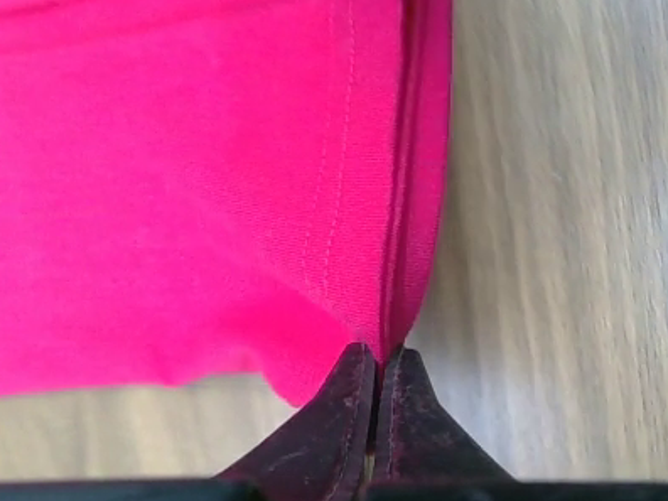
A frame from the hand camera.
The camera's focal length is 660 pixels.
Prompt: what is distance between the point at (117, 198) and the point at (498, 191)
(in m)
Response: 0.118 m

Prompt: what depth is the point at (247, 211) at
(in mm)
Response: 198 mm

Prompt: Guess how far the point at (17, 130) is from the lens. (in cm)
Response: 22.1 cm

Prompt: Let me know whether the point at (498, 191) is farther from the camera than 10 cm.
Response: Yes

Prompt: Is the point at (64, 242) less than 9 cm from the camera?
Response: No

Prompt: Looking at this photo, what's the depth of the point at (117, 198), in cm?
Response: 21.5 cm

